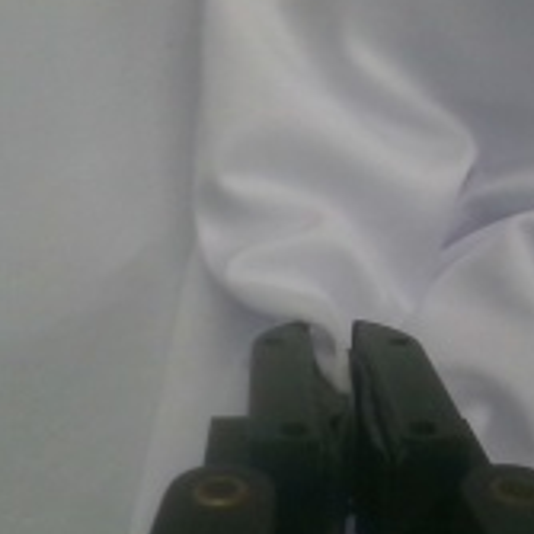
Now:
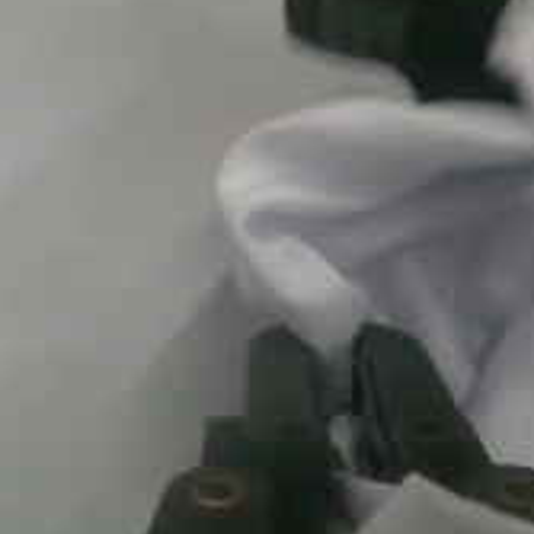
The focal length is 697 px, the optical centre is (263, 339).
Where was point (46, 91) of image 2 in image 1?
out of view
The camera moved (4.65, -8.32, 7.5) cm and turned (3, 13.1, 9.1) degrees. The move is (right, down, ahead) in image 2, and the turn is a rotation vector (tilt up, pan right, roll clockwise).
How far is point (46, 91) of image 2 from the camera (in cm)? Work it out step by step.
Same point in image 1: out of view, so can't triangulate
Depth ≈ 14.8 cm
